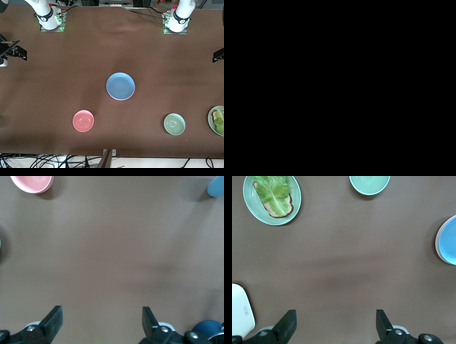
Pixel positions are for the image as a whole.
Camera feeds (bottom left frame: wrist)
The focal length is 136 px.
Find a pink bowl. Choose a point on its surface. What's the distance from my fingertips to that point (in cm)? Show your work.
Where the fingertips would meet: at (104, 309), depth ≈ 16.4 cm
Pink bowl: at (32, 183), depth ≈ 46.6 cm
Forward = object depth − fingertip depth = 46.6 − 16.4 = 30.2 cm
Right of the fingertips ≈ -26.8 cm
Down from the fingertips ≈ -32.9 cm
Total distance = √(forward² + right² + down²) = √(30.2² + (-26.8)² + (-32.9)²) = 52.1 cm
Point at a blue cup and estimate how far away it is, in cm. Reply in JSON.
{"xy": [216, 186], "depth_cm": 44.1}
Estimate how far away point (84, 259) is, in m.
0.538
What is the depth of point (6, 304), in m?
0.579
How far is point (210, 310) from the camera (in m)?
0.588
